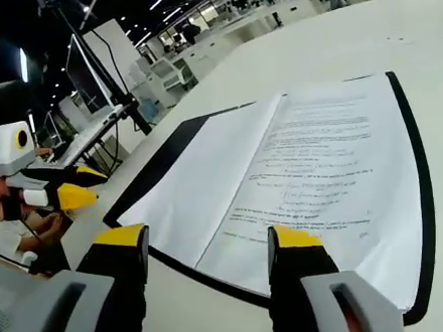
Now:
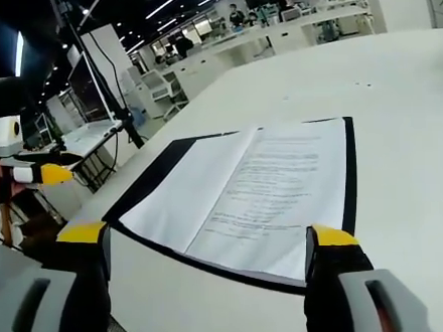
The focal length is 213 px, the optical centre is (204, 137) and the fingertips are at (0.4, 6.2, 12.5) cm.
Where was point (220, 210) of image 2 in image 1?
[243, 204]
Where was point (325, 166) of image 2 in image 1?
[380, 131]
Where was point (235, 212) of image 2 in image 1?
[264, 206]
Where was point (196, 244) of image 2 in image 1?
[211, 255]
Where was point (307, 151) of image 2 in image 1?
[351, 114]
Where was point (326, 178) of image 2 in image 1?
[386, 146]
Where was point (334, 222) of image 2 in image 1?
[411, 208]
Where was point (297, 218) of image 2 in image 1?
[359, 209]
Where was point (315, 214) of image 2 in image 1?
[384, 198]
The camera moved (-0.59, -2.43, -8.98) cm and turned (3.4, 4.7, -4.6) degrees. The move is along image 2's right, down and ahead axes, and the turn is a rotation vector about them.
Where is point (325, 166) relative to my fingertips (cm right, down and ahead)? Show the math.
In image 1: (380, 131)
Lens distortion: too large to triangulate
Estimated depth ≈ 26.9 cm
Right of the camera ≈ 17.4 cm
Down from the camera ≈ 4.2 cm
Offset = (right, down, depth) - fingertips = (17.4, 4.2, 26.9) - (0.4, 6.2, 12.5) = (17.0, -2.0, 14.4) cm
Between the fingers? no
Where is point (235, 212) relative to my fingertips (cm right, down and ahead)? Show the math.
In image 1: (264, 206)
Lens distortion: too large to triangulate
Estimated depth ≈ 28.1 cm
Right of the camera ≈ 4.3 cm
Down from the camera ≈ 10.5 cm
Offset = (right, down, depth) - fingertips = (4.3, 10.5, 28.1) - (0.4, 6.2, 12.5) = (3.9, 4.3, 15.6) cm
Between the fingers? no
